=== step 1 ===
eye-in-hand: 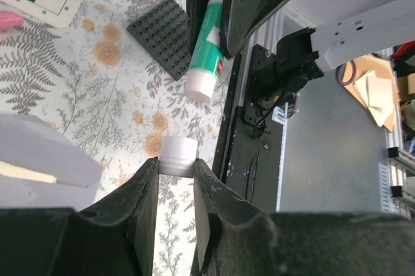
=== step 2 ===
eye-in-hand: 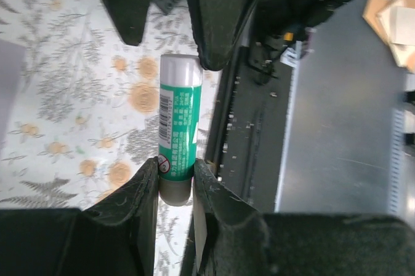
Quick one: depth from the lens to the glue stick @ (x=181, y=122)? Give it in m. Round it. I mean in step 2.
0.12
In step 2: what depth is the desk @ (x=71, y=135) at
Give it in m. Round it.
0.31
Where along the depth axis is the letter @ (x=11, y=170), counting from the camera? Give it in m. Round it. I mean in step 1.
0.33
